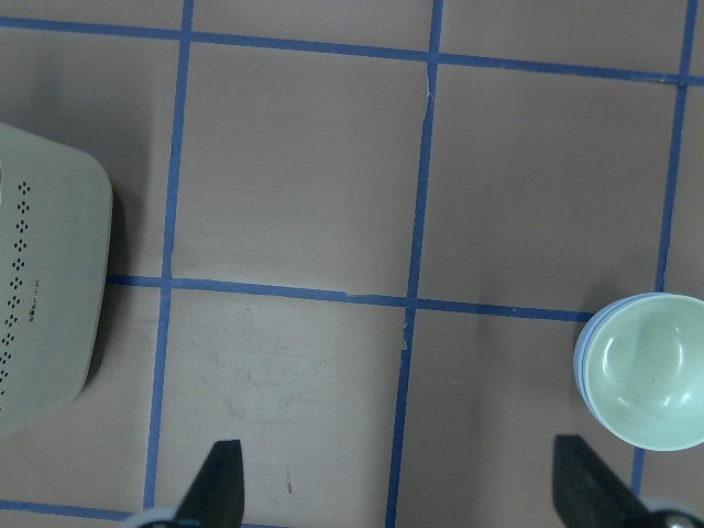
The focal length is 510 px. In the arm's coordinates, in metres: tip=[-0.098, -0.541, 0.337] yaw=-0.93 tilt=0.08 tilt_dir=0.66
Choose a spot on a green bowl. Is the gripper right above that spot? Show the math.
Green bowl: pixel (644, 358)
Spot straight below the gripper: (369, 316)
Offset right in the image ≈ 0.266 m
Offset up in the image ≈ -0.042 m
Image right, in the arm's axes = (cos(yaw), sin(yaw)) = (cos(-0.93), sin(-0.93)) = (0.598, -0.802)
Image up, in the arm's axes = (-sin(yaw), cos(yaw)) = (0.802, 0.598)
Move = offset right * image right + offset up * image up = 0.266 * (0.598, -0.802) + (-0.042) * (0.802, 0.598) = (0.125, -0.238) m
Goal = tip + move = (-0.098, -0.541) + (0.125, -0.238) = (0.027, -0.779) m
Length of the move = sqrt(0.125^2 + (-0.238)^2) = 0.269 m
Lined up (within 0.02 m)? 0.269 >= 0.02, so no
